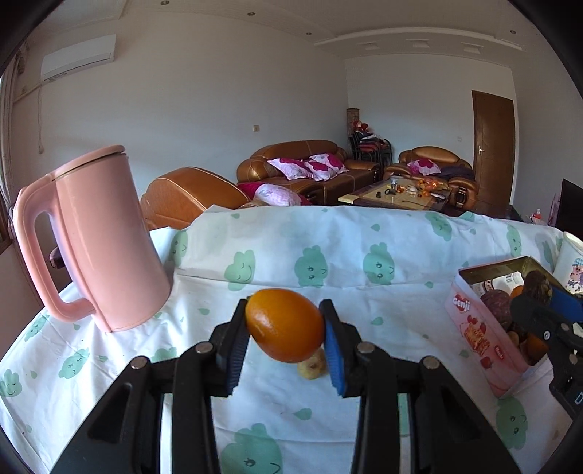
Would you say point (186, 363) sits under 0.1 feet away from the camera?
no

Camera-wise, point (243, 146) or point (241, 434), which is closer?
point (241, 434)

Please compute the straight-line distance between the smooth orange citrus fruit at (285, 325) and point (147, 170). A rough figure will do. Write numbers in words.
eight feet

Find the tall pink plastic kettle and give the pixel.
(95, 241)

